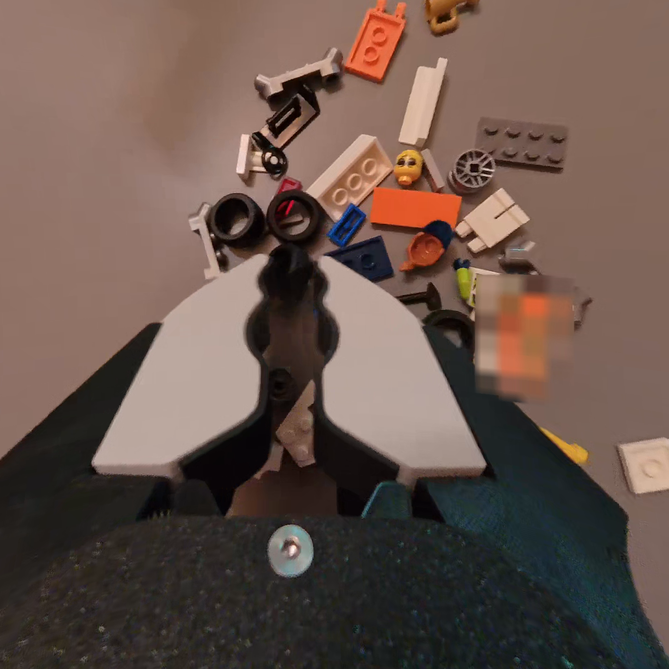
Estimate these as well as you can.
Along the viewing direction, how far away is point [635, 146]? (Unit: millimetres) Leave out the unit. 149
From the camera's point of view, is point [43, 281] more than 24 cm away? No.
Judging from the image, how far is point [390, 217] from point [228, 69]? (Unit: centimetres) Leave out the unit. 9.5
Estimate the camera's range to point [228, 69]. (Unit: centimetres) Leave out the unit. 14.6
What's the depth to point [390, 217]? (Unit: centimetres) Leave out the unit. 14.5
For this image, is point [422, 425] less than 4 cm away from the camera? No.
